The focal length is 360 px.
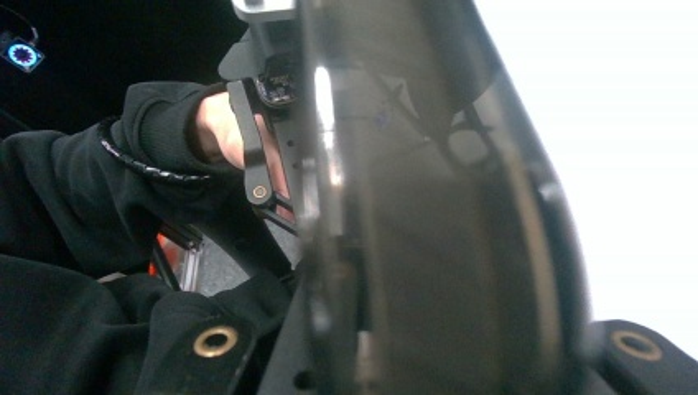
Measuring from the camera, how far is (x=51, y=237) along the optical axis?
1.070 ft

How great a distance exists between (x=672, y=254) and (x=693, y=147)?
7.0 centimetres

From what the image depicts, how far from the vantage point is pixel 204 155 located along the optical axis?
0.259m

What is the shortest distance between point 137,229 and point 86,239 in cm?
5.8

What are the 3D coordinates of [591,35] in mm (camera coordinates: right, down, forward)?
(195, -130, 285)

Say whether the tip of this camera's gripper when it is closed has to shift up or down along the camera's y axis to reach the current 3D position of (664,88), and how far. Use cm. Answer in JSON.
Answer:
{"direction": "up", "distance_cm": 7.7}

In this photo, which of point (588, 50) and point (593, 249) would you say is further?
point (588, 50)

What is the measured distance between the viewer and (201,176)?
267mm

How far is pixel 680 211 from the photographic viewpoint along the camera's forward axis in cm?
18.5

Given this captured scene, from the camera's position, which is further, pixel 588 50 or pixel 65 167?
pixel 65 167

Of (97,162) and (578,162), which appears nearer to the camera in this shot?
(578,162)

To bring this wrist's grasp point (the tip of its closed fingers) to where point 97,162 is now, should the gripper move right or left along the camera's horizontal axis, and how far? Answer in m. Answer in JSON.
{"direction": "left", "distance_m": 0.215}

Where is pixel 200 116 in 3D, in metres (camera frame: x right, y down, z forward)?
(-0.102, -0.056, 0.246)

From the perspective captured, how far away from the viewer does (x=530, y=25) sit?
325 millimetres

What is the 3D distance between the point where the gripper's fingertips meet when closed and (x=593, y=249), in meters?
0.151

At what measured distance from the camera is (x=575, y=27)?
0.976ft

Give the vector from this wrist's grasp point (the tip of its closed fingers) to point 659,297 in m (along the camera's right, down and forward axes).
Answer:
(0.138, 0.041, 0.056)

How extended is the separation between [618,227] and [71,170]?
1.331 feet

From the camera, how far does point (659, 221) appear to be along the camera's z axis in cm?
18.7

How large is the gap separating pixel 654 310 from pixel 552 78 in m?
0.185

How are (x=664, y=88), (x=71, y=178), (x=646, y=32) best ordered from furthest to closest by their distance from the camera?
(x=71, y=178) → (x=646, y=32) → (x=664, y=88)

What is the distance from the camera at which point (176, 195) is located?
0.933ft

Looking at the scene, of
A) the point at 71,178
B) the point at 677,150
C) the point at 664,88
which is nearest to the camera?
the point at 677,150

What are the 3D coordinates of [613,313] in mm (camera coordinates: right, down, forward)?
(129, 57, 172)

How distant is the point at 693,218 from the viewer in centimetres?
18.1

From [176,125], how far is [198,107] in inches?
0.79

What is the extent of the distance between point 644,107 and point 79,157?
1.413 ft
